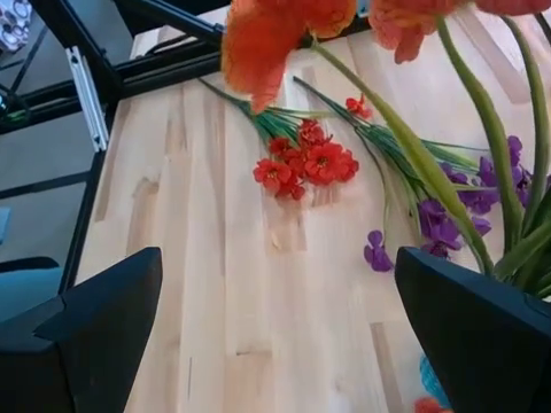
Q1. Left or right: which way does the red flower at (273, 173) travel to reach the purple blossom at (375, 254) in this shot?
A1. right

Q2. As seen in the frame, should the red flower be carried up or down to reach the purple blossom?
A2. down

